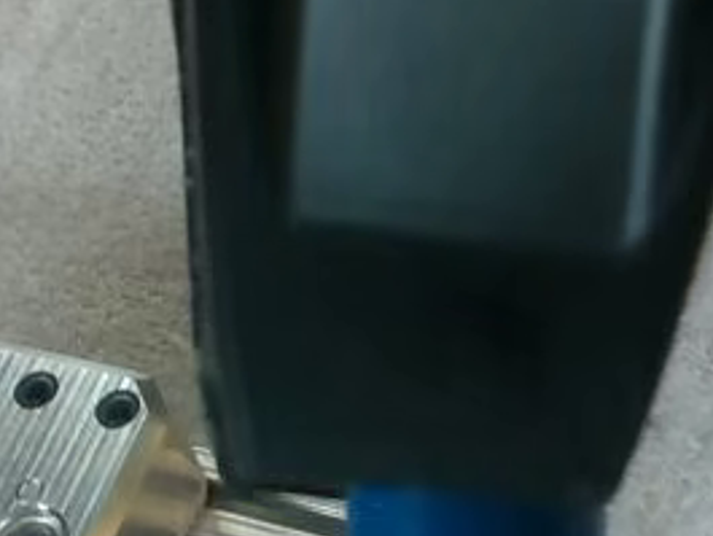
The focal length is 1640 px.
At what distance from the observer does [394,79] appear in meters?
0.084

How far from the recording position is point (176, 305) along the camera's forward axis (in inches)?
18.33

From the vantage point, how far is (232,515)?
39.3cm

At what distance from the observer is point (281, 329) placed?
0.091 m

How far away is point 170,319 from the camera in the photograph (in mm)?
462

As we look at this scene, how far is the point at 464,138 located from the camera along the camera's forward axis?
85mm

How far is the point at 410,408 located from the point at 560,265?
1.2 centimetres

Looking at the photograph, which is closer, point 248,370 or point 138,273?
point 248,370

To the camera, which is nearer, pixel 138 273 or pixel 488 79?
pixel 488 79

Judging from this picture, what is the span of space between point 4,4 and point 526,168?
0.495m

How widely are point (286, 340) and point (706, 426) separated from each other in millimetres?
329

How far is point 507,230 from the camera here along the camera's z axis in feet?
0.283

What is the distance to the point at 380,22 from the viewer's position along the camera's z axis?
0.273 feet

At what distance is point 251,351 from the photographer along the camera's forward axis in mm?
92

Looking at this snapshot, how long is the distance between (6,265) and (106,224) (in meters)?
0.031

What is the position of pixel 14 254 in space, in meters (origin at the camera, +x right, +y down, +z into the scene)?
(-0.100, -0.004, 0.490)

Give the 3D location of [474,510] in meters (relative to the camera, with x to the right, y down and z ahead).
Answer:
(0.007, 0.014, 0.094)

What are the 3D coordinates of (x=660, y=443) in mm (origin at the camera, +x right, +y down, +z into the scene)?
(76, 43, 405)

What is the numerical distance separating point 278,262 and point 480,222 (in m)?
0.011

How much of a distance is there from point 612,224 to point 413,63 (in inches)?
0.52
